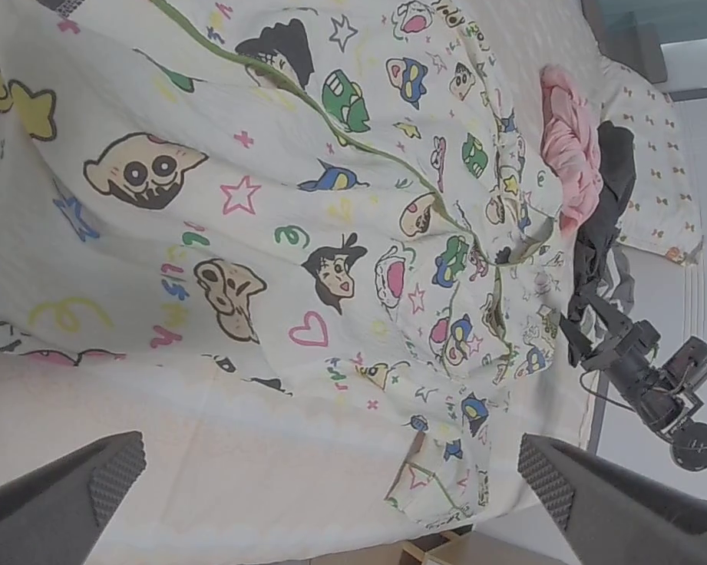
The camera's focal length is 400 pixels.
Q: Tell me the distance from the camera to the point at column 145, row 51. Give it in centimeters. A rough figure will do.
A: It's 15 centimeters away.
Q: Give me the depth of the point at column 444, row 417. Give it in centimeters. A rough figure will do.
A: Maybe 35 centimeters.
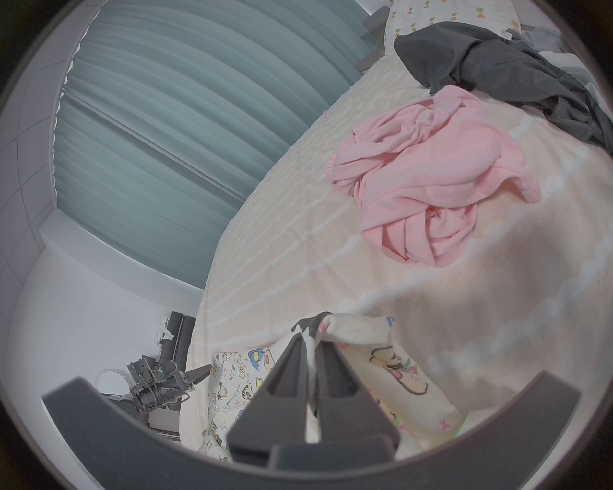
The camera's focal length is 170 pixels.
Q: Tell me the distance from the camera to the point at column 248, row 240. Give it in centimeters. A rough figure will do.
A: It's 61 centimeters away.
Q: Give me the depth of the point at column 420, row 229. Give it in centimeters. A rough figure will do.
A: Maybe 11 centimeters.
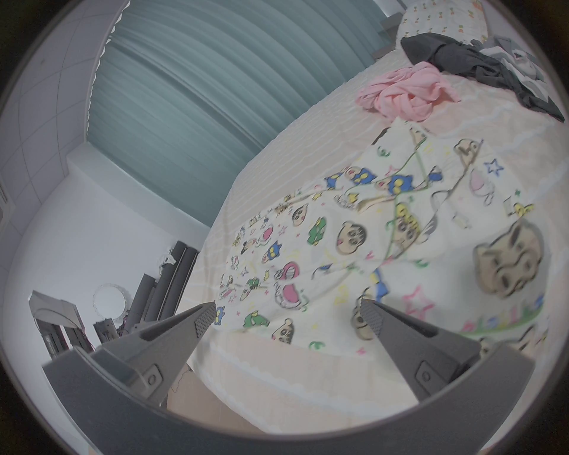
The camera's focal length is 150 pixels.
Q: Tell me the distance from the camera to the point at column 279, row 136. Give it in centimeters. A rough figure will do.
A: It's 105 centimeters away.
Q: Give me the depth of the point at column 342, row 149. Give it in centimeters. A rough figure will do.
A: Maybe 33 centimeters.
